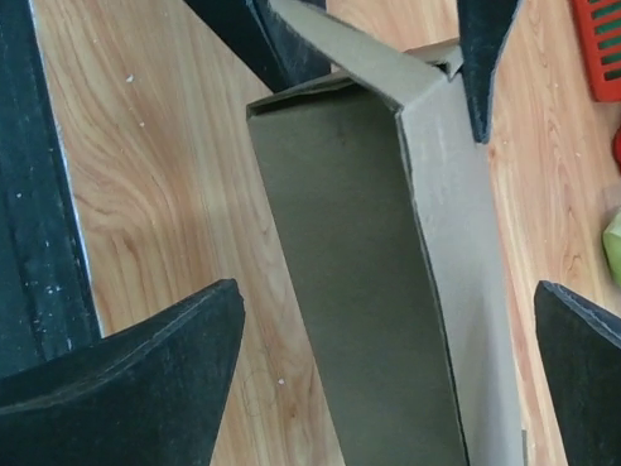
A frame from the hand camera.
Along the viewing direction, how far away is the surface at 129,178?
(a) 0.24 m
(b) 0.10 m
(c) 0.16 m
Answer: (a)
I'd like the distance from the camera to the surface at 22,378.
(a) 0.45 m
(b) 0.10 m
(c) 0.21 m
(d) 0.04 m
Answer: (b)
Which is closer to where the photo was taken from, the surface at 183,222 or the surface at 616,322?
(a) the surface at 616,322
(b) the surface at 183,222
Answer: (a)
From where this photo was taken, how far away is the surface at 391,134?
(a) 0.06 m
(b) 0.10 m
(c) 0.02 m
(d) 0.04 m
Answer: (b)
